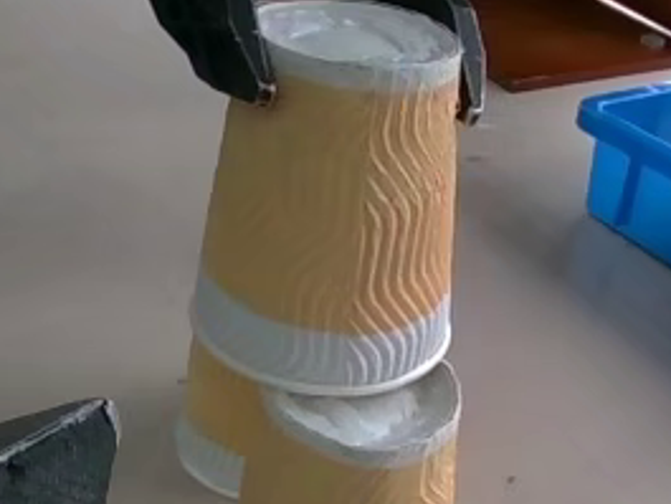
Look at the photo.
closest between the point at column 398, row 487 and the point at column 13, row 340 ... The point at column 398, row 487.
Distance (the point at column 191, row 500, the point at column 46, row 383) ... 8.3 cm.
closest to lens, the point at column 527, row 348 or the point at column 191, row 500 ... The point at column 191, row 500.
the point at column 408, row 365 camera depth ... 25.8 cm.
